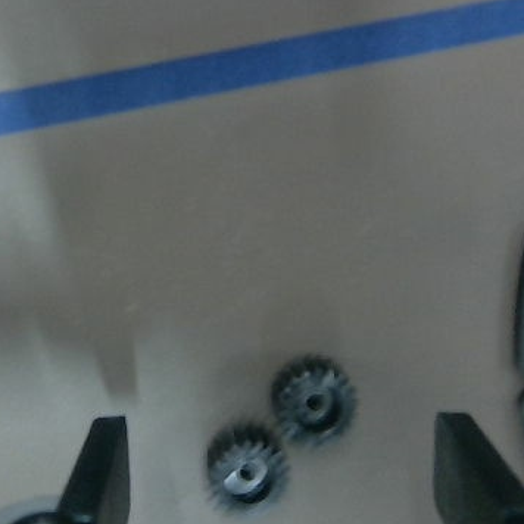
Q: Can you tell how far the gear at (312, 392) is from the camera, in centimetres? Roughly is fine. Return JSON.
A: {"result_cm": 18}
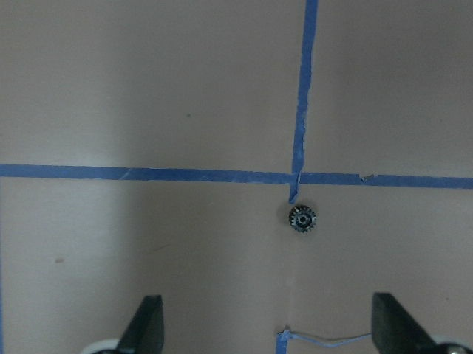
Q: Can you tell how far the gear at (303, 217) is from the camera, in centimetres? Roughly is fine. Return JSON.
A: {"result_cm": 29}
